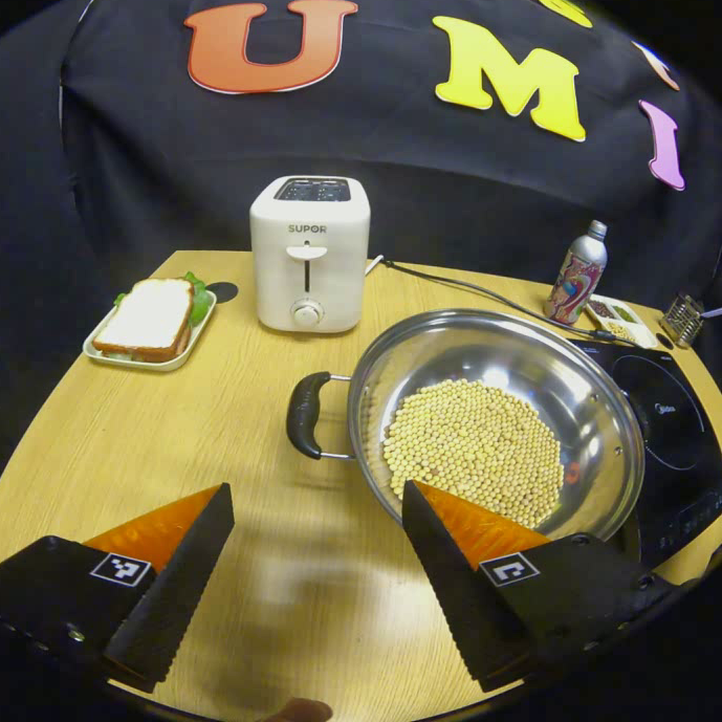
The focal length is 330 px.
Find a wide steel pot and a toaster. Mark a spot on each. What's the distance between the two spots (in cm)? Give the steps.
Wide steel pot: pixel (456, 343), depth ≈ 30.6 cm
Toaster: pixel (311, 210), depth ≈ 29.0 cm
Offset in the image plane ≈ 19.9 cm
Depth offset = 30.6 − 29.0 = 1.6 cm
Straight-line distance = √(offset in the image plane² + depth offset²) = √(19.9² + 1.6²) = 20.0 cm
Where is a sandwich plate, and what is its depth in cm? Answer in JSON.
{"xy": [92, 353], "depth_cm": 30.7}
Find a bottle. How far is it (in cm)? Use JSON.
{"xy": [586, 257], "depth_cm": 34.3}
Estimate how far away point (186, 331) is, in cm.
33.7
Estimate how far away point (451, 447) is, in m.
0.27
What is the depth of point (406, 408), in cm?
29.6
